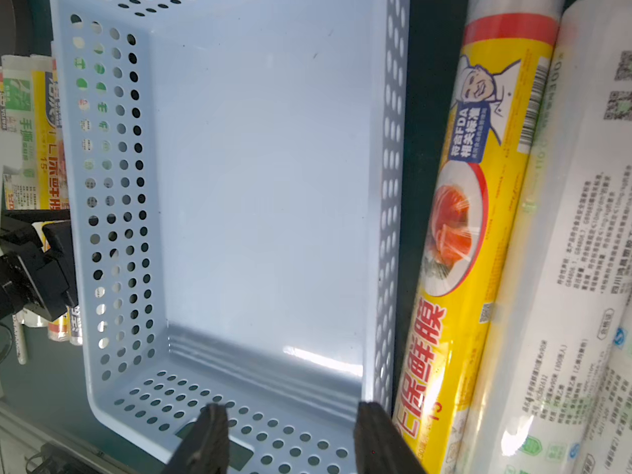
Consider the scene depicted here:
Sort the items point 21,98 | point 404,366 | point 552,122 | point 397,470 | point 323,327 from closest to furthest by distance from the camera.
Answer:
1. point 397,470
2. point 552,122
3. point 404,366
4. point 323,327
5. point 21,98

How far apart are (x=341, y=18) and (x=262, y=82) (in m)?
0.070

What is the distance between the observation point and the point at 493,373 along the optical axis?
18.7 cm

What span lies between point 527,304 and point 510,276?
14 millimetres

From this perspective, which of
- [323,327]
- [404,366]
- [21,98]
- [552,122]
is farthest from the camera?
[21,98]

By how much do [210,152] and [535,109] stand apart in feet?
0.754

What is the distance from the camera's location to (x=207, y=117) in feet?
0.946

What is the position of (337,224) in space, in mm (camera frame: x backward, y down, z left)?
(-251, -8, -14)

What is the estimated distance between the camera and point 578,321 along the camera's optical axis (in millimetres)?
166

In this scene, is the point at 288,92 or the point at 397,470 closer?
the point at 397,470

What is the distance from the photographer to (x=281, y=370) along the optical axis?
0.942 feet

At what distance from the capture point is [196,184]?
0.993 ft

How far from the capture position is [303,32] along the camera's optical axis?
9.61 inches

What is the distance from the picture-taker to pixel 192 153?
30.0cm

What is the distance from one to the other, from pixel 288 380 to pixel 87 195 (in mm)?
225

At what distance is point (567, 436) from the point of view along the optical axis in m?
0.175

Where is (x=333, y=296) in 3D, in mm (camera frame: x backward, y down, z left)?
(-260, 42, -12)

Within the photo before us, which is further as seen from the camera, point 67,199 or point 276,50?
point 67,199

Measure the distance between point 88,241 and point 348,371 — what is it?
0.237 metres

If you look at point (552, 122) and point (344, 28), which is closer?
point (552, 122)

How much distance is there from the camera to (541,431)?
17.8 cm

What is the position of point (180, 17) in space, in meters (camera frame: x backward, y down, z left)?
(-0.280, -0.177, 0.118)

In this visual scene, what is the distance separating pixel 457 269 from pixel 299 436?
0.559 feet
